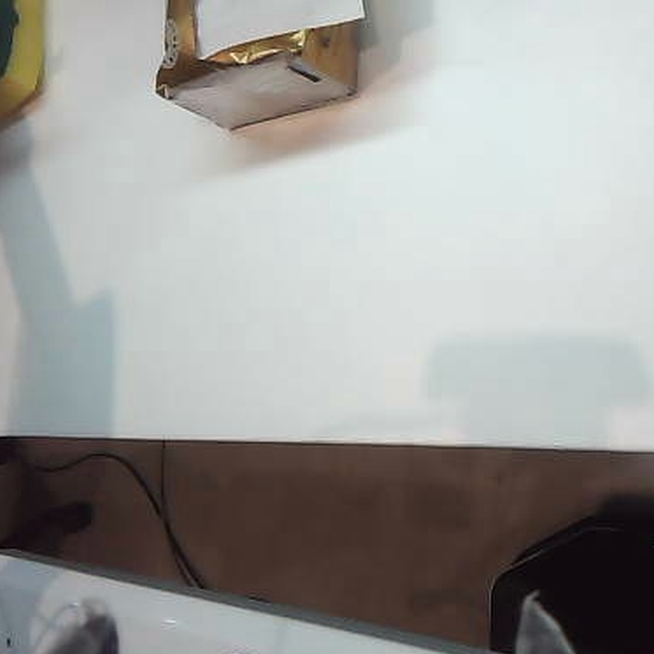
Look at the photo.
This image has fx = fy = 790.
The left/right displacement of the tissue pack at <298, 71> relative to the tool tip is 4.5 centimeters to the left.
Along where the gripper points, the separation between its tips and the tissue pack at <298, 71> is 32.6 centimeters.
